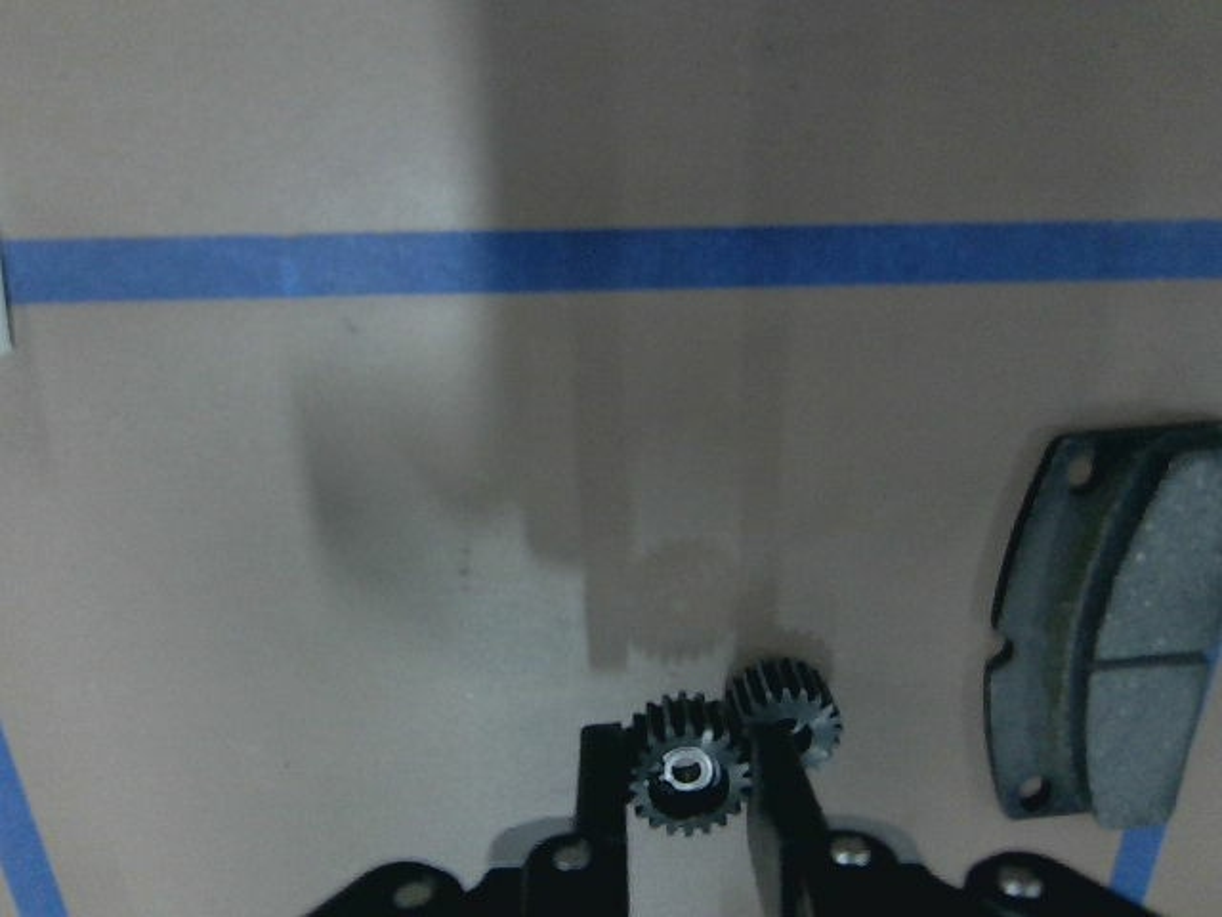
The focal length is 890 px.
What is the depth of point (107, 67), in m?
0.128
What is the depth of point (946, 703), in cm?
18.3
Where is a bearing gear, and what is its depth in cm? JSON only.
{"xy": [694, 753], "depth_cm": 15.0}
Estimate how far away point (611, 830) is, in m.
0.120
